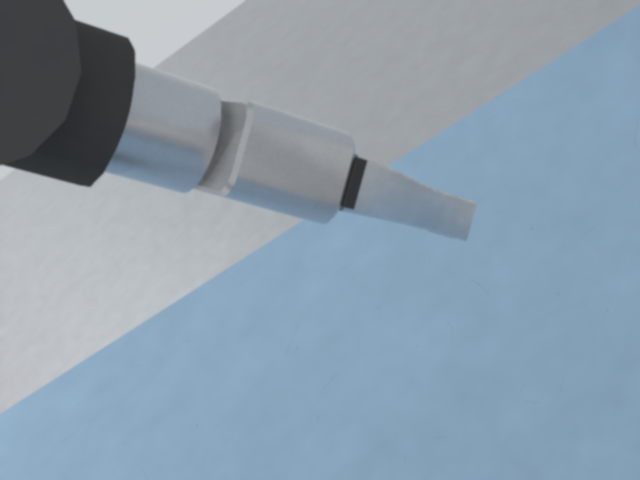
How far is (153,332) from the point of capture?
97.1 cm

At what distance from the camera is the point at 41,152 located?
1.441ft

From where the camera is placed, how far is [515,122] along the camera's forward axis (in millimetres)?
832

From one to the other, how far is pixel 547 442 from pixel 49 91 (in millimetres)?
302

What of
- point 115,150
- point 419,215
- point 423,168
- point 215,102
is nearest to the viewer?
point 115,150

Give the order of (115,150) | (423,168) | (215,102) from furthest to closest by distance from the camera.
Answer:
(423,168) > (215,102) > (115,150)

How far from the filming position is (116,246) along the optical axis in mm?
3391

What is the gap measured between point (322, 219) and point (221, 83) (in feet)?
11.670

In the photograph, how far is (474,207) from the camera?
0.552m

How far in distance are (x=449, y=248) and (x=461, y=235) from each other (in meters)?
0.208

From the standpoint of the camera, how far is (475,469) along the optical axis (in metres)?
0.578

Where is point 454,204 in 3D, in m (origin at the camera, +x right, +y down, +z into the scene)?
(0.066, -0.017, 0.546)

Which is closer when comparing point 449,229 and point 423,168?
point 449,229

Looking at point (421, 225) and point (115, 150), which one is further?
point (421, 225)

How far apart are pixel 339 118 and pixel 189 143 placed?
100.54 inches

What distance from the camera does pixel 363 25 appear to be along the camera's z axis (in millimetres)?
3451

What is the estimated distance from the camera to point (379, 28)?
3336 mm

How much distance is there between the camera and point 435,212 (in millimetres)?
540

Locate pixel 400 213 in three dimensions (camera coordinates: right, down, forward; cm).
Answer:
(3.7, -1.2, 51.6)

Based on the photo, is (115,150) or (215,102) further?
(215,102)

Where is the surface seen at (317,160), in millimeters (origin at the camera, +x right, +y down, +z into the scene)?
(-1, -34, 473)

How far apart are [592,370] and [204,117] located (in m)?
0.248

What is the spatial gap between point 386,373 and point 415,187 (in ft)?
0.670
